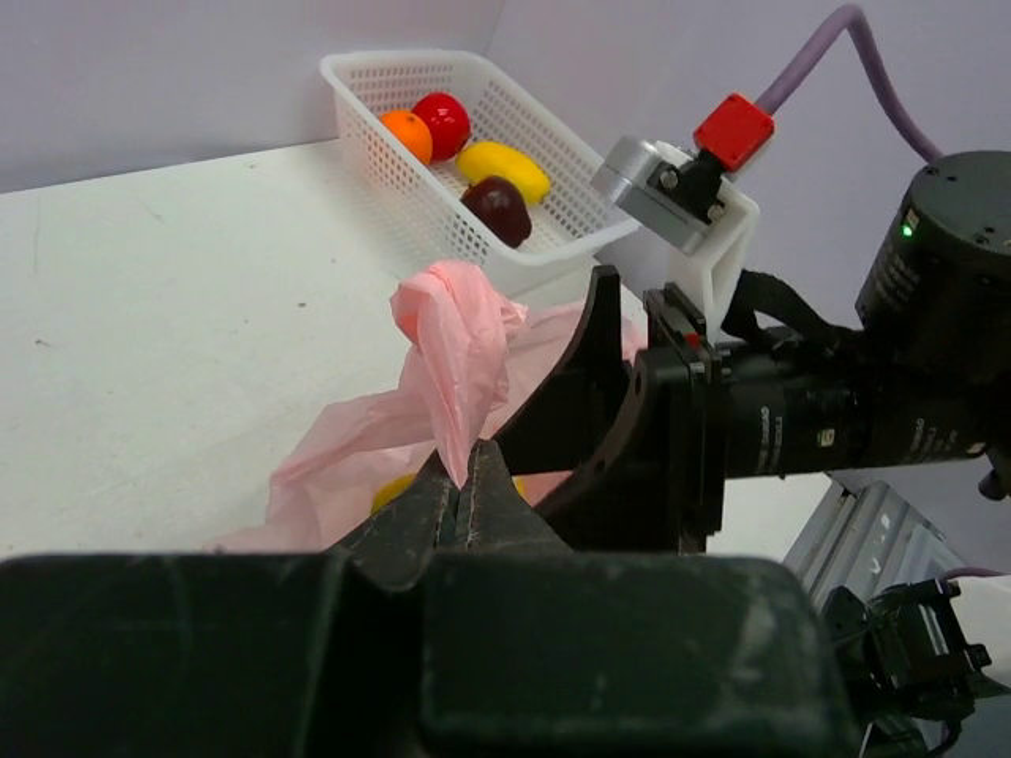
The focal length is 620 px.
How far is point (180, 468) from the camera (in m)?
0.451
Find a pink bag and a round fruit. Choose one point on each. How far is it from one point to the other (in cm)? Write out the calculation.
Pink bag: pixel (482, 354), depth ~ 13.1 cm
Round fruit: pixel (447, 119), depth ~ 74.8 cm
Difference in the image plane ~ 32.0 cm
Depth difference = 74.8 - 13.1 = 61.7 cm
Straight-line distance = sqrt(difference in the image plane**2 + depth difference**2) = sqrt(32.0**2 + 61.7**2) = 69.5 cm
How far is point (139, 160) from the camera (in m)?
0.615
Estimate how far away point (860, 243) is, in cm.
64.4
